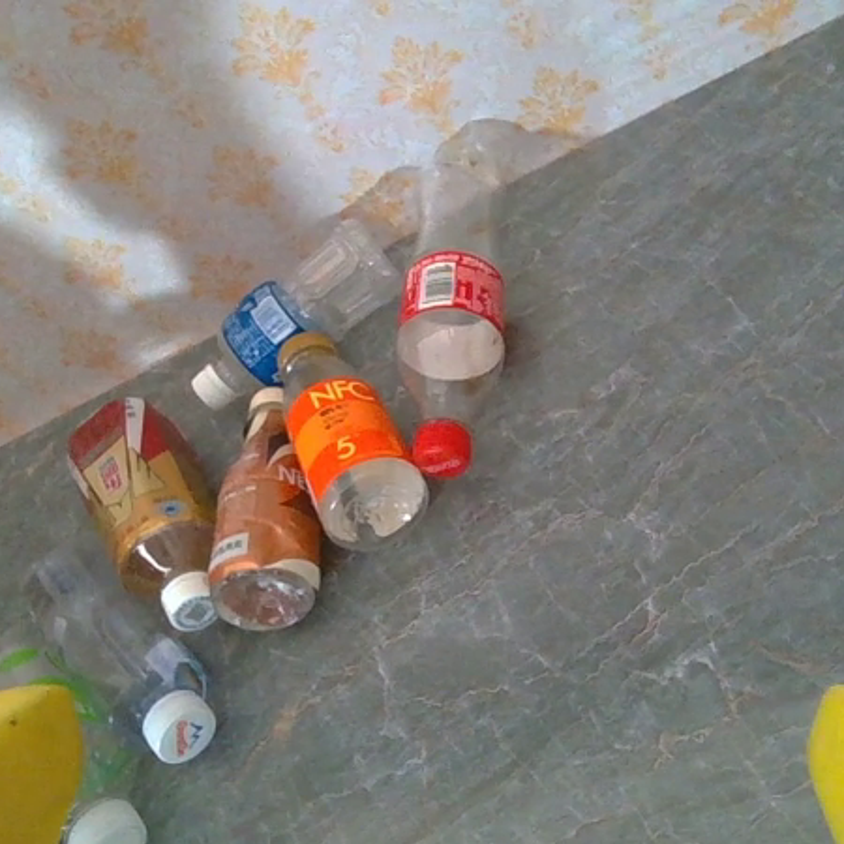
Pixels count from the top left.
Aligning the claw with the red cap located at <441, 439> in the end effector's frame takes 0.1 cm to the left and 8.9 cm down.
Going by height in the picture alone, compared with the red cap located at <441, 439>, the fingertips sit lower.
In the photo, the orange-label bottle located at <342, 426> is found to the left of the gripper.
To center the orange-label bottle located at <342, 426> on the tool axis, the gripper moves 5.4 cm to the left and 8.9 cm down.
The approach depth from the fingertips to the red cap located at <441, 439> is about 26.8 cm.
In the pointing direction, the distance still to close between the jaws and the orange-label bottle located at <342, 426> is 28.5 cm.
